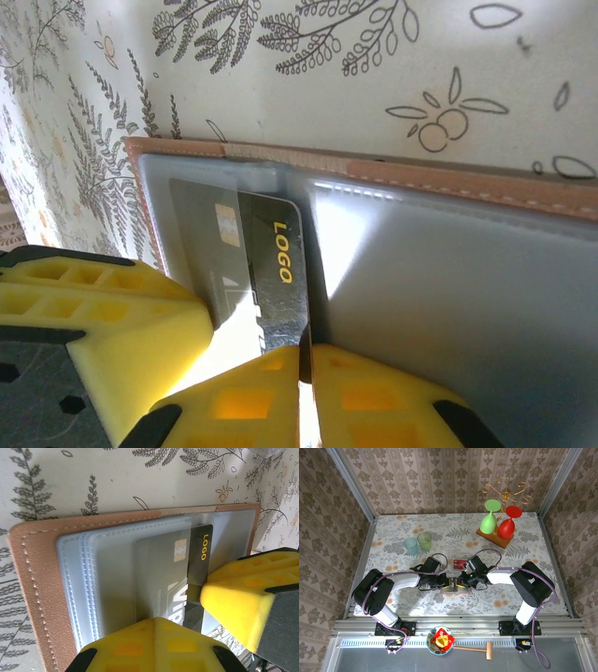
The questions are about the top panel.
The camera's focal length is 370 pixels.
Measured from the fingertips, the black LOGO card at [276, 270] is 0.025 m away.
